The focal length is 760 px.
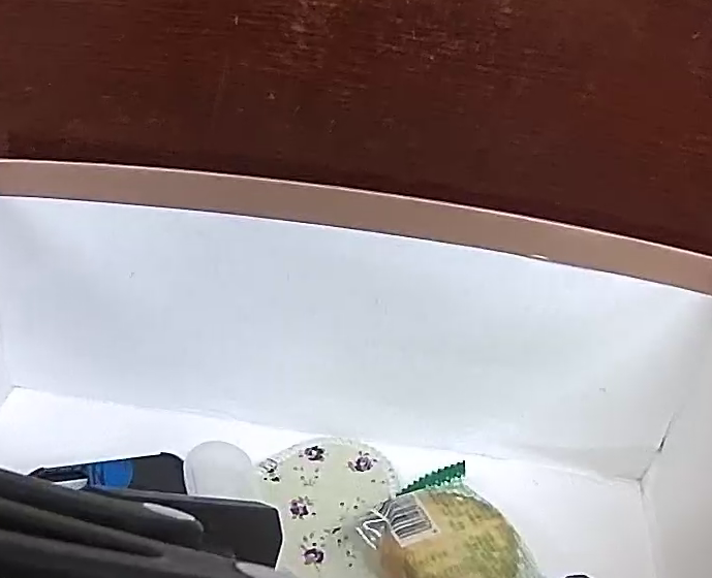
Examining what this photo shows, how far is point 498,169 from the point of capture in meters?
0.278

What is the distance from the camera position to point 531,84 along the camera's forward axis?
262 millimetres

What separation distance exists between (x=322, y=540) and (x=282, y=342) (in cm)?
8.1

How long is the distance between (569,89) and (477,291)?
8.4cm

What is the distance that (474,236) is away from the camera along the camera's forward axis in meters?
0.280

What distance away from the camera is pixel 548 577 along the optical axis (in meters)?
0.283

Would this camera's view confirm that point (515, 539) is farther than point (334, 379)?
No

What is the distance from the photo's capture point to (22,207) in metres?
0.283

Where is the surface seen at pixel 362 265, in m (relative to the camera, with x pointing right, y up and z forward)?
(0.002, 0.009, 0.290)

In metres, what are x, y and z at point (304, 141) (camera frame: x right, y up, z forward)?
(-0.018, 0.054, 0.280)

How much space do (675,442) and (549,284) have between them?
0.091m

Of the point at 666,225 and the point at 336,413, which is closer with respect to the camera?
the point at 666,225

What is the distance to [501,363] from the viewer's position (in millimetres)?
307

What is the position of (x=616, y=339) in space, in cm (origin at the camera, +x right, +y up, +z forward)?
(10.3, -1.8, 29.4)

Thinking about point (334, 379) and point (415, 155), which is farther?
point (334, 379)

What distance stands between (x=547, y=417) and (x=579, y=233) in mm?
87

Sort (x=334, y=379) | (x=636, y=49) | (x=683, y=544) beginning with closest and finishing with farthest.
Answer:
(x=636, y=49), (x=683, y=544), (x=334, y=379)

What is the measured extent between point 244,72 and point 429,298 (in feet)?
0.357

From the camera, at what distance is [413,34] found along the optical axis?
0.258m

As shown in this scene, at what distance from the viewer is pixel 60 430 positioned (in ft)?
1.036

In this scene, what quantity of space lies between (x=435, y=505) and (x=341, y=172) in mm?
129

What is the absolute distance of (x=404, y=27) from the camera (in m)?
0.257

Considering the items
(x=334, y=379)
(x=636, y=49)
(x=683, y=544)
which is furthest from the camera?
(x=334, y=379)
